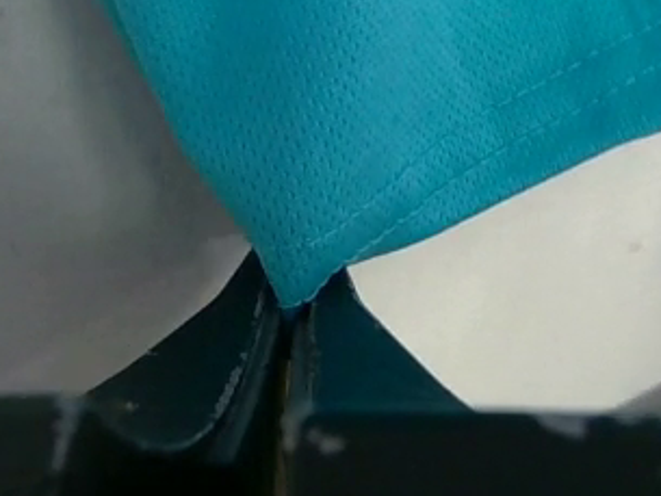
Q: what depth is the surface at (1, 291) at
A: 13.9 centimetres
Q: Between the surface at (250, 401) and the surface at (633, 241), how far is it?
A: 19.6 centimetres
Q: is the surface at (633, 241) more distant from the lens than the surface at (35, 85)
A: yes
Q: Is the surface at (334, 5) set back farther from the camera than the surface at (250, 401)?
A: yes
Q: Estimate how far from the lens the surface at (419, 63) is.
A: 14.0 centimetres
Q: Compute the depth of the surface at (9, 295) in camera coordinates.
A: 14.1 centimetres
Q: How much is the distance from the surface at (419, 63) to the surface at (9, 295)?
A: 7.7 centimetres
